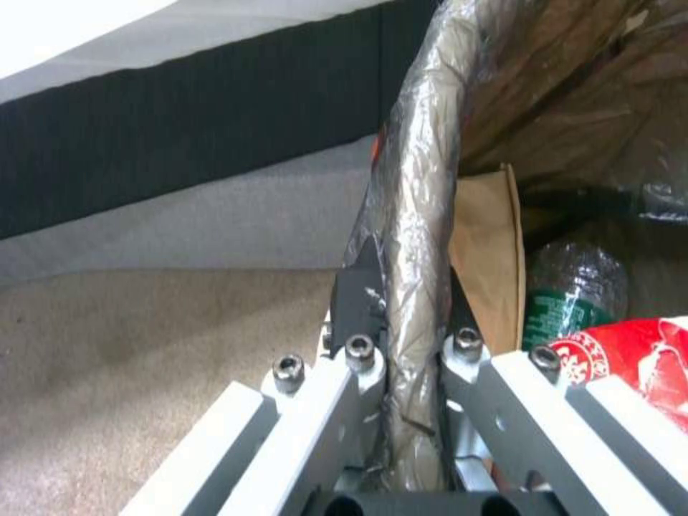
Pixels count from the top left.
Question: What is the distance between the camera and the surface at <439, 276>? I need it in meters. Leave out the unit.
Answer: 0.102

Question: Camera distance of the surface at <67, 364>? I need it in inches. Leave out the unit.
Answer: 17.1

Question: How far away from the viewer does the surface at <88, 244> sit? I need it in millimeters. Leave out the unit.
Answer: 434

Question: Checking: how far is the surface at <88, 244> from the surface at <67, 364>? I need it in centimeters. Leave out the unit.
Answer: 11.7

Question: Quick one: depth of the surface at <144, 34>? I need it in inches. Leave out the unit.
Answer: 8.6

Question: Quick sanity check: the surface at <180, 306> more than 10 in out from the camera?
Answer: yes

